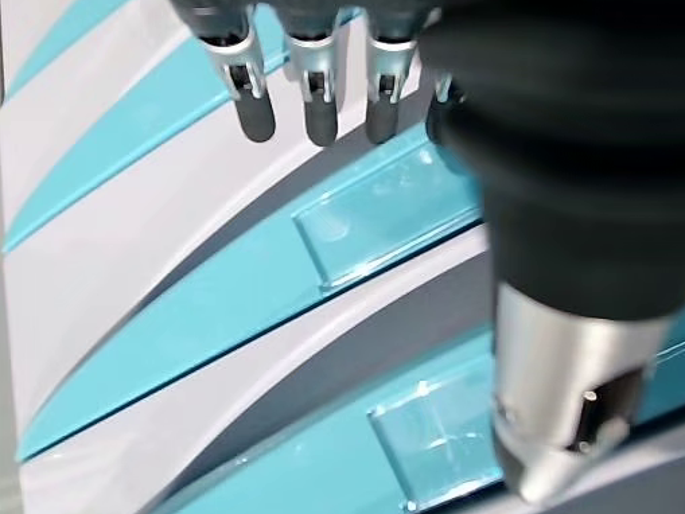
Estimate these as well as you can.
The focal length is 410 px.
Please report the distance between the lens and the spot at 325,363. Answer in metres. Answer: 0.178
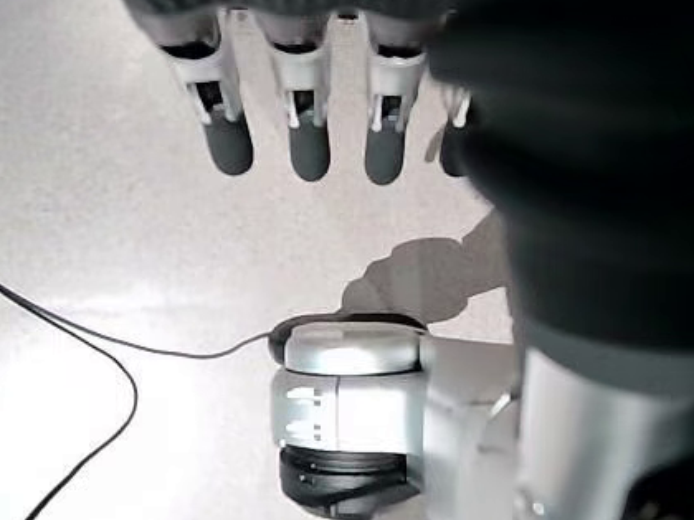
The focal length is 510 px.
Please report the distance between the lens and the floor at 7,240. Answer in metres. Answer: 0.608
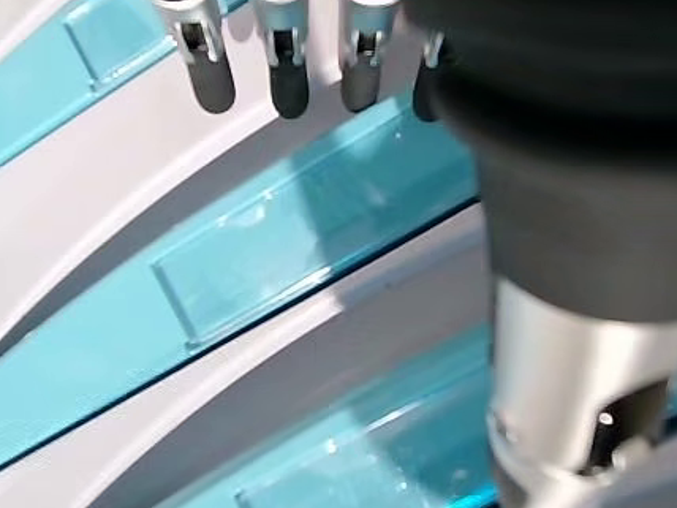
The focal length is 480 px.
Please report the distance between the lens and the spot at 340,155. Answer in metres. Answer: 0.183
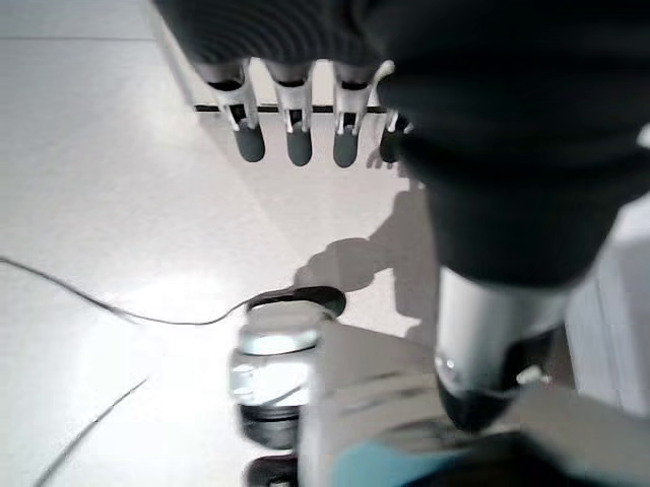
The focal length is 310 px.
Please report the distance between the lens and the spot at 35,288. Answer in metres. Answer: 0.569
